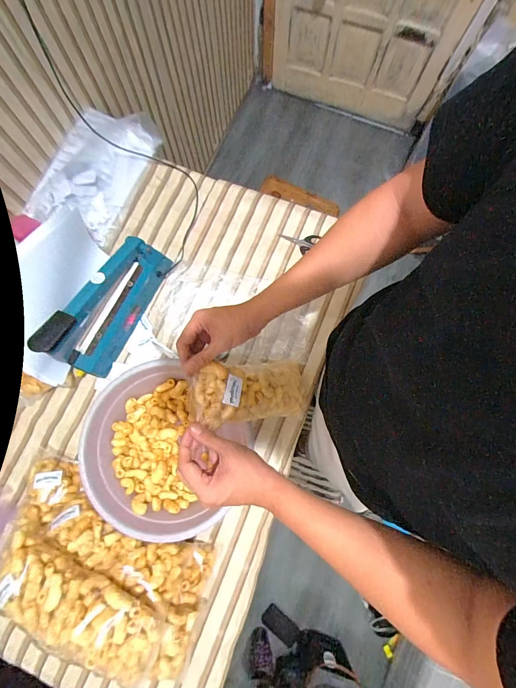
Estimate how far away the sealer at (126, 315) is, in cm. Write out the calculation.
Edge pixels: (140, 238), (65, 363)
Actual size ≈ 28.5 cm
Size in the image = sqrt((140 - 65)^2 + (363 - 238)^2) = 146 px
Focal length ≈ 310 px
Distance from the camera = focal length * actual size / size in the image = 310 * 28.5 / 146 = 60.5 cm
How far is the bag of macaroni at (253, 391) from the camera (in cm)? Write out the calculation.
Edge pixels: (189, 396), (304, 394)
Actual size ≈ 20.3 cm
Size in the image = sqrt((304 - 189)^2 + (396 - 394)^2) = 115 px
Distance from the camera = focal length * actual size / size in the image = 310 * 20.3 / 115 = 54.7 cm
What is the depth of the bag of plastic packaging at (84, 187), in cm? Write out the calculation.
Edge pixels: (145, 114), (87, 229)
Actual size ≈ 31.3 cm
Size in the image = sqrt((145 - 87)^2 + (229 - 114)^2) = 129 px
Distance from the camera = focal length * actual size / size in the image = 310 * 31.3 / 129 = 75.2 cm
